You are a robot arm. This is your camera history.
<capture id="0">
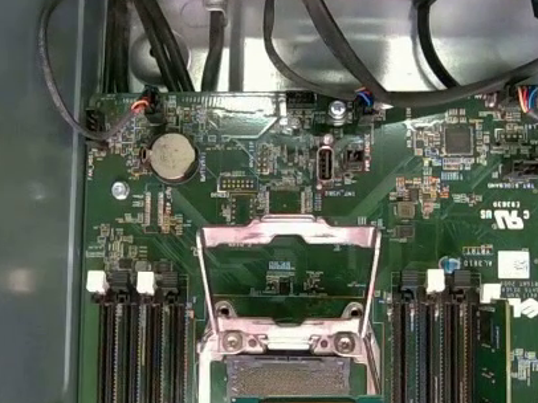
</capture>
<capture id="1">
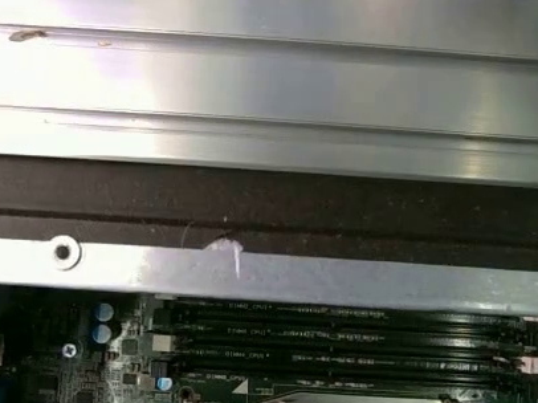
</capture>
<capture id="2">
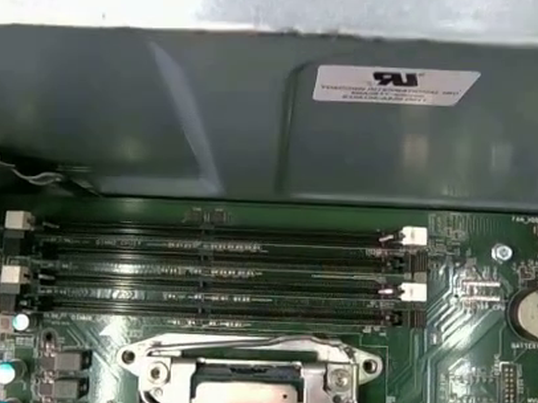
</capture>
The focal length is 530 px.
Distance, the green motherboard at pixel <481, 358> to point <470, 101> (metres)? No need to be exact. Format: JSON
{"value_m": 0.13}
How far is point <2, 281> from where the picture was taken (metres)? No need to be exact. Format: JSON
{"value_m": 0.19}
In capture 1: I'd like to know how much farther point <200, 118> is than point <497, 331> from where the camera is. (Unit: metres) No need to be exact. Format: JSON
{"value_m": 0.04}
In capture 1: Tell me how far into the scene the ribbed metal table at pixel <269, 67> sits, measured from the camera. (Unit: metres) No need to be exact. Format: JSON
{"value_m": 0.26}
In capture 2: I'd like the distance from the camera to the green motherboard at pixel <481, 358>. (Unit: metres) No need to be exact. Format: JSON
{"value_m": 0.20}
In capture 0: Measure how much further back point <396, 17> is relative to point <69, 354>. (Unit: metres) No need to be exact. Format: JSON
{"value_m": 0.04}
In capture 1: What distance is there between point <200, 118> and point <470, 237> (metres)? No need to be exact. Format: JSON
{"value_m": 0.20}
